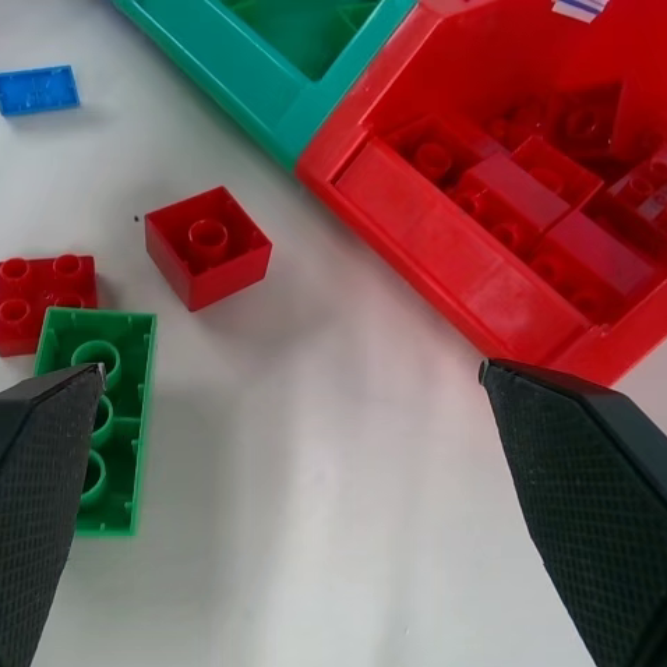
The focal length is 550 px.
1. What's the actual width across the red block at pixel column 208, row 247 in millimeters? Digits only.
35
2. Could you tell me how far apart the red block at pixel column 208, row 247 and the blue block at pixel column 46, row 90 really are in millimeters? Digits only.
111
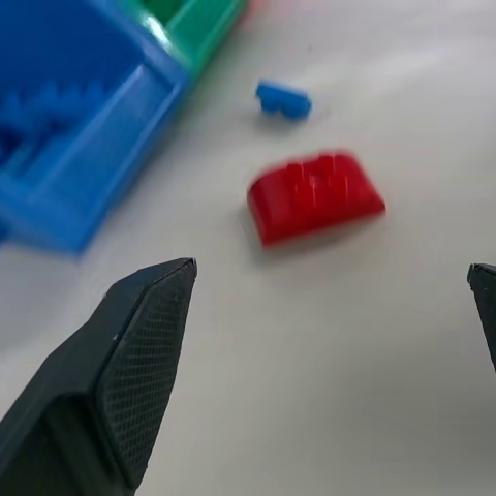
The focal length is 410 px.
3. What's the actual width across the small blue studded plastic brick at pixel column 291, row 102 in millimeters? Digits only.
15
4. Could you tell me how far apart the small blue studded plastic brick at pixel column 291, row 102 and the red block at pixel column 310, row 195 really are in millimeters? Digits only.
77
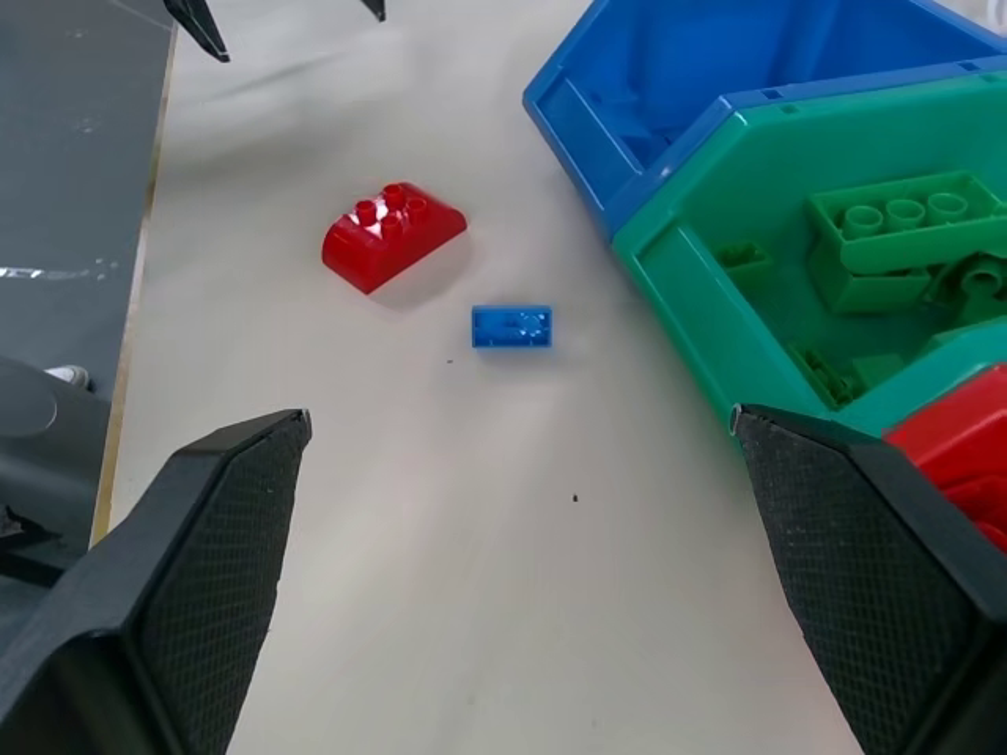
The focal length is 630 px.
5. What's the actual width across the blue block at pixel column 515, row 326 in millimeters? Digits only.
16
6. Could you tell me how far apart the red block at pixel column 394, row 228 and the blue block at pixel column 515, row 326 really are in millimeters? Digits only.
69
